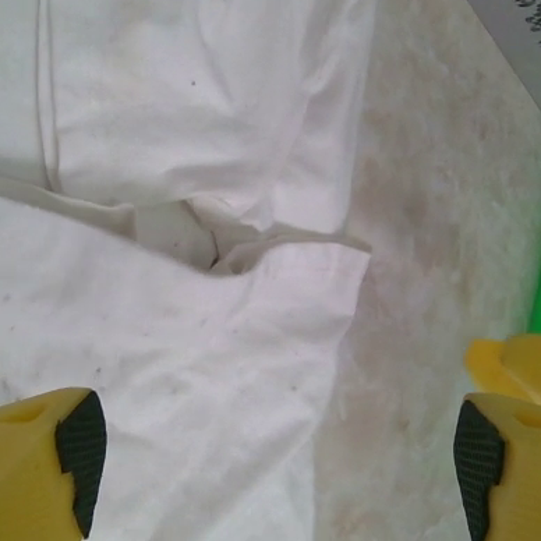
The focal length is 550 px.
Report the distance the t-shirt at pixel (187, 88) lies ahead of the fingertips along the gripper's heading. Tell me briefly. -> Estimated 191 millimeters.
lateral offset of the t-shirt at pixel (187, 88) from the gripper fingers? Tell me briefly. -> That's 44 millimeters to the left.
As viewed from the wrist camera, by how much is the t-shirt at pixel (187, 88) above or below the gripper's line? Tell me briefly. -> You need 13 millimeters up.
